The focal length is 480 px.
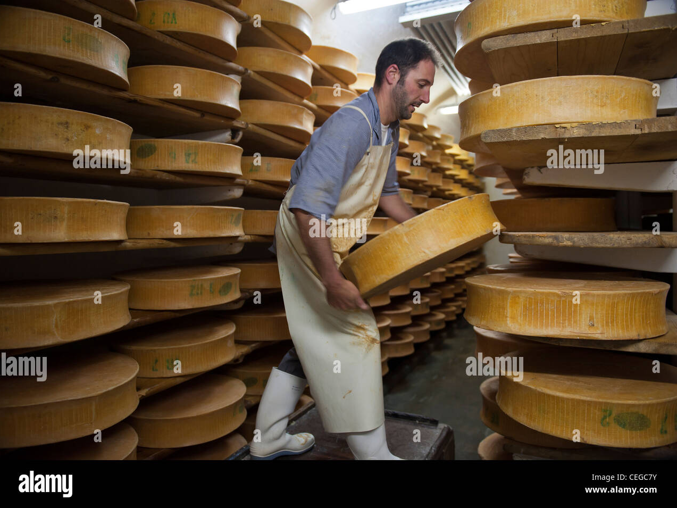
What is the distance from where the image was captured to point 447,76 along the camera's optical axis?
629 cm

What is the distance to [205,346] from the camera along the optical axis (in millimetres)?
2050

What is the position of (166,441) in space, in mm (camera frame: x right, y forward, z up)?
(-692, 1950, -756)

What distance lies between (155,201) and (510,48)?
188cm

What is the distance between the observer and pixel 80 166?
163 cm

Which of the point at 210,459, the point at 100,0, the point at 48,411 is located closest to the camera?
the point at 48,411

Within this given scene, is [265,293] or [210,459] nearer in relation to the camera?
[210,459]

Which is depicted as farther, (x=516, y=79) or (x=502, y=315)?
(x=516, y=79)

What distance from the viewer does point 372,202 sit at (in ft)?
5.99

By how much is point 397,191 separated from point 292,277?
2.33ft

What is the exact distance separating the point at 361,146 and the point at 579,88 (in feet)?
2.20

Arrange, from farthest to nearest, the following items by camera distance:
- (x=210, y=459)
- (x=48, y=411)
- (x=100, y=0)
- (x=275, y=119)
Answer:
(x=275, y=119)
(x=210, y=459)
(x=100, y=0)
(x=48, y=411)

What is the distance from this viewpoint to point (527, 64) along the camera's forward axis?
5.44ft

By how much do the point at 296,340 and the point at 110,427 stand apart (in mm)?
818

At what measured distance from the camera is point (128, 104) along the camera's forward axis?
190cm

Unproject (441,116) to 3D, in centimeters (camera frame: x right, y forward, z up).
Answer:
(156, 737, 209)

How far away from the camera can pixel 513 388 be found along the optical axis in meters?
1.55

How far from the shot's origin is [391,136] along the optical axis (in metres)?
1.82

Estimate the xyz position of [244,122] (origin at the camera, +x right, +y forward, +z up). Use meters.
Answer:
(-0.46, 2.36, 0.64)

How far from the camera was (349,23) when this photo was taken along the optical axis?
424cm

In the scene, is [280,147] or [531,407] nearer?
[531,407]

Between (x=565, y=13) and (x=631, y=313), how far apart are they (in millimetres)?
927

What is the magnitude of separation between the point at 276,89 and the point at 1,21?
4.37 feet
